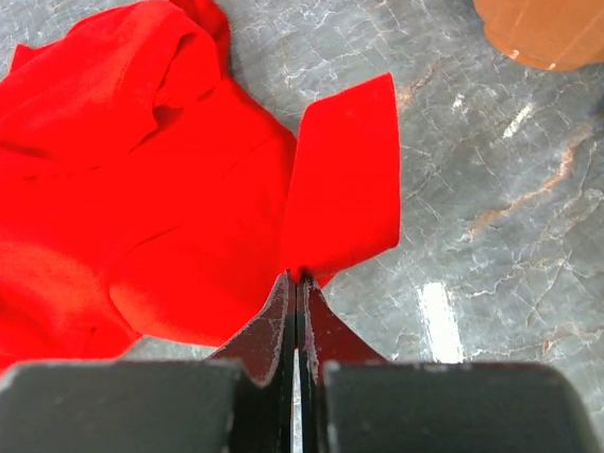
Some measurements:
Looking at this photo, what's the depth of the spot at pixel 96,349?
Depth: 30.5 centimetres.
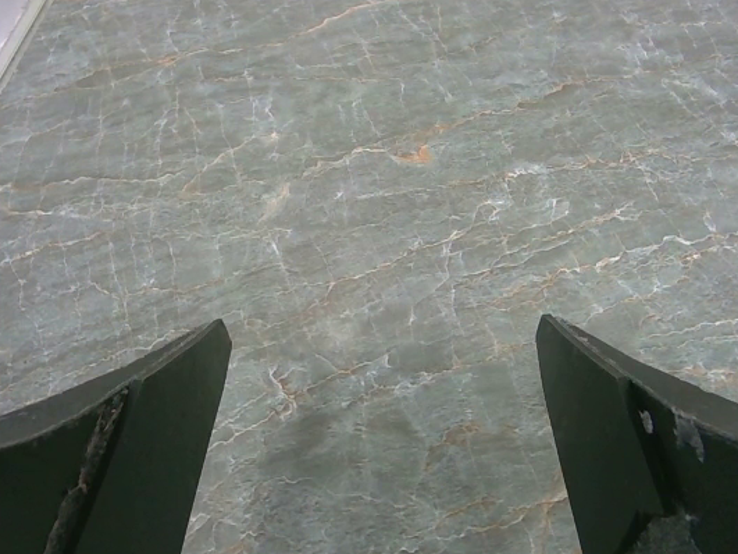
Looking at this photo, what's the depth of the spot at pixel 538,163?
Depth: 27.9 centimetres.
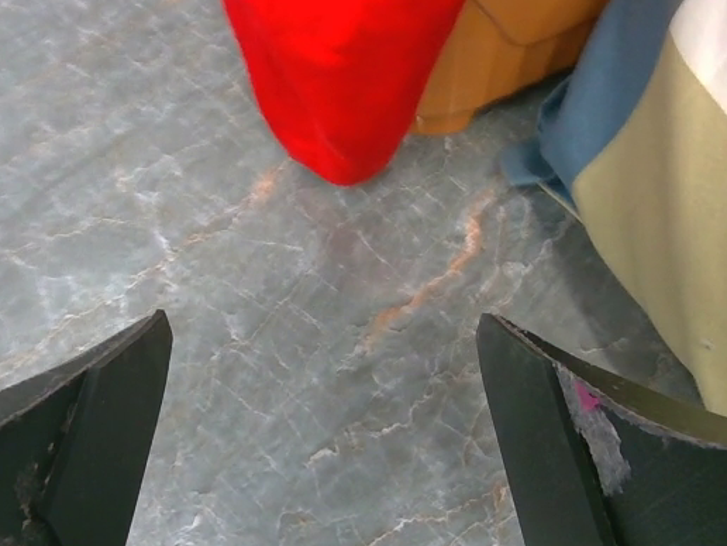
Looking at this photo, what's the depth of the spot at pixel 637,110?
Depth: 19.2 centimetres.
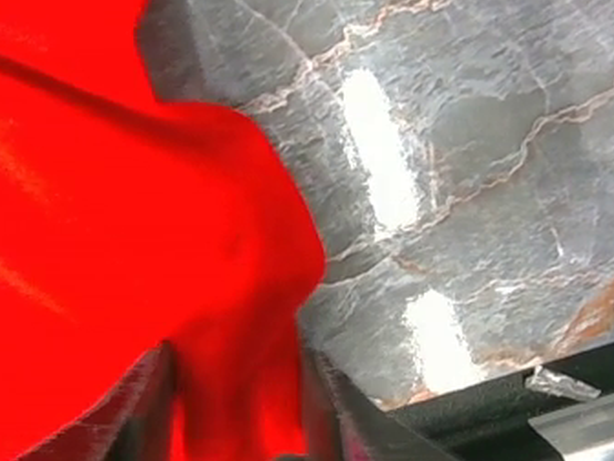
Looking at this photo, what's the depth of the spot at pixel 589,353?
Depth: 16.5 centimetres.
